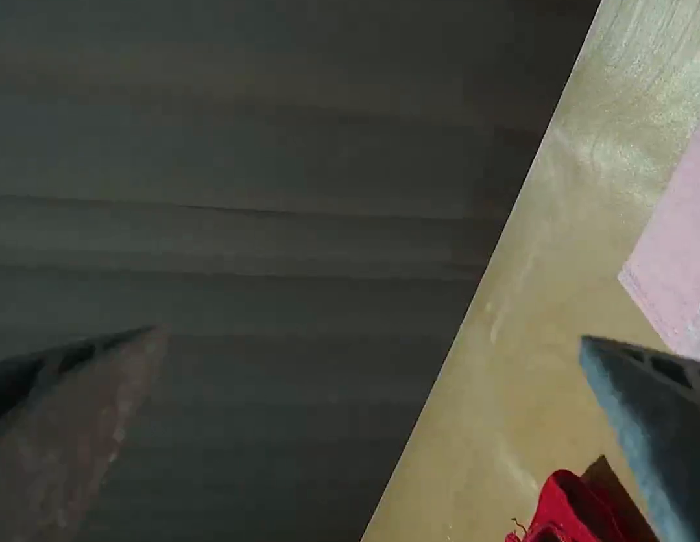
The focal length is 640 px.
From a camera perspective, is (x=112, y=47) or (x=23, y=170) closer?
(x=112, y=47)

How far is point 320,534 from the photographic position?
205.6 cm

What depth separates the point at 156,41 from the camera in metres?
0.879

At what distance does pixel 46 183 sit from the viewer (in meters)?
1.024

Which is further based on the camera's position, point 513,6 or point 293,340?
point 293,340

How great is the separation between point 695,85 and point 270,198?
87.8cm

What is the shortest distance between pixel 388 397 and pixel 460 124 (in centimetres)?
76.2

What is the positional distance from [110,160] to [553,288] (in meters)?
0.812

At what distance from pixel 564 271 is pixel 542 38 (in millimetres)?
697

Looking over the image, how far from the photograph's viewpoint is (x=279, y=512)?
189.9 centimetres

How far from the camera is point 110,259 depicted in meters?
1.159

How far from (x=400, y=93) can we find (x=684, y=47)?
734 mm

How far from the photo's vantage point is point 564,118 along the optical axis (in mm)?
401

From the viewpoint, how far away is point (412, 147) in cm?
108.2

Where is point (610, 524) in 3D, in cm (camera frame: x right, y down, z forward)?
(14.0, 14.1, 34.5)

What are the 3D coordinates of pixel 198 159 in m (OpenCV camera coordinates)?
(-0.253, -0.179, 1.036)

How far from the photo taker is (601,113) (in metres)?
0.365

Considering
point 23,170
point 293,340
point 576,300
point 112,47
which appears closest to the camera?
point 576,300

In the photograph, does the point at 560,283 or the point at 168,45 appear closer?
the point at 560,283

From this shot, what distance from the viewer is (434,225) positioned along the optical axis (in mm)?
1213

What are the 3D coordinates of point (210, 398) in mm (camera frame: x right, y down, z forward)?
(-318, 296, 1483)

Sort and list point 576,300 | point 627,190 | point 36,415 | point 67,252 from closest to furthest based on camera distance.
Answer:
1. point 36,415
2. point 627,190
3. point 576,300
4. point 67,252

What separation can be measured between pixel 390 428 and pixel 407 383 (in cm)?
18.9
